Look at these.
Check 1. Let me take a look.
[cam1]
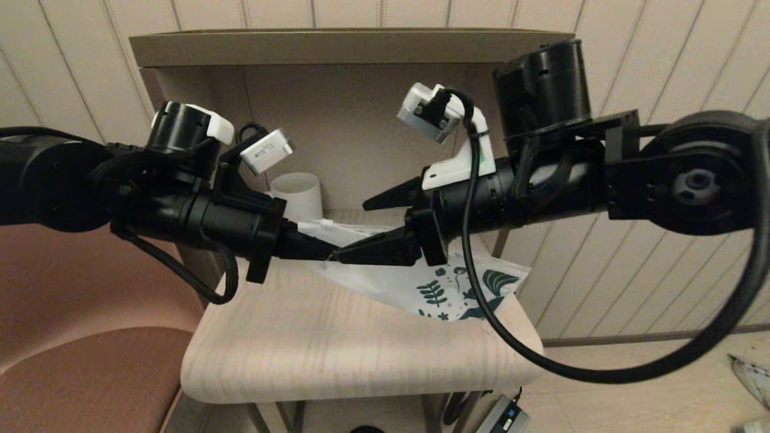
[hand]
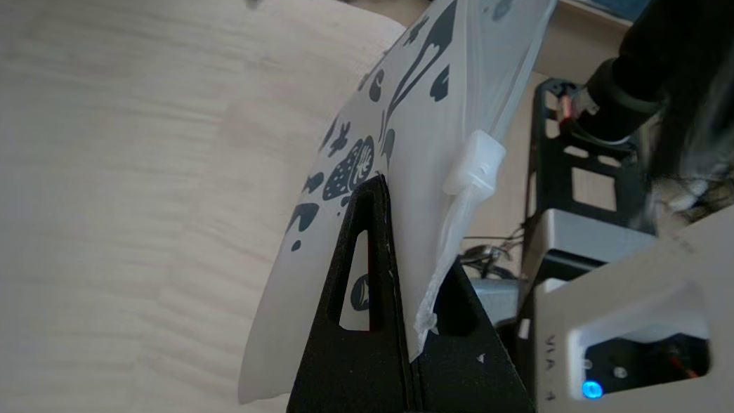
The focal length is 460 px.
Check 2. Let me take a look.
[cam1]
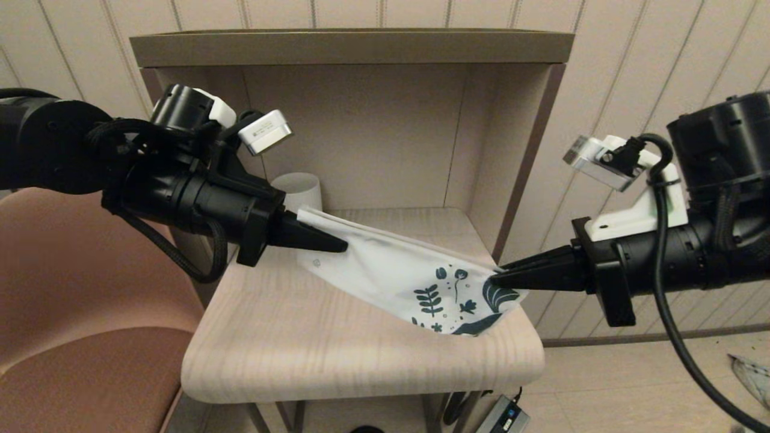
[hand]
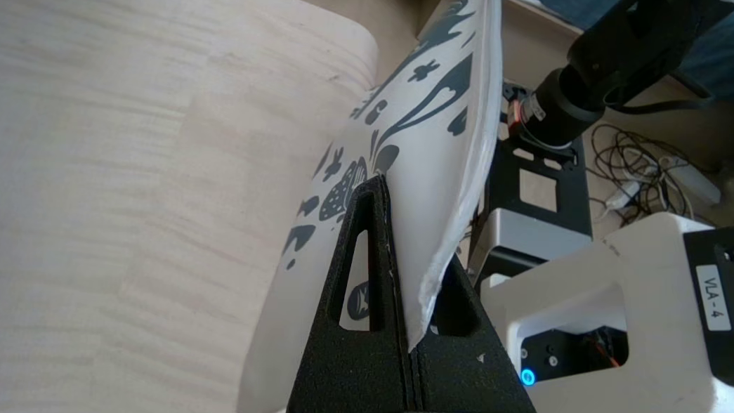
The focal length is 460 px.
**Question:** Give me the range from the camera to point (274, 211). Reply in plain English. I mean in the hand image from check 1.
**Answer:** Maybe 26.9 cm.

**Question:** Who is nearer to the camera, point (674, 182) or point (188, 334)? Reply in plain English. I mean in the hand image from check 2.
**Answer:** Looks like point (188, 334).

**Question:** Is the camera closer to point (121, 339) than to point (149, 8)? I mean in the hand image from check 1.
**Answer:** yes

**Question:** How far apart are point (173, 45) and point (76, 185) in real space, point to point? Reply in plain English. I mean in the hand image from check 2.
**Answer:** Estimated: 12.1 cm.

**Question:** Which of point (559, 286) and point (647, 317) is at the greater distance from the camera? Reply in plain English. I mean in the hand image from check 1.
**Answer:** Point (559, 286) lies farther out.

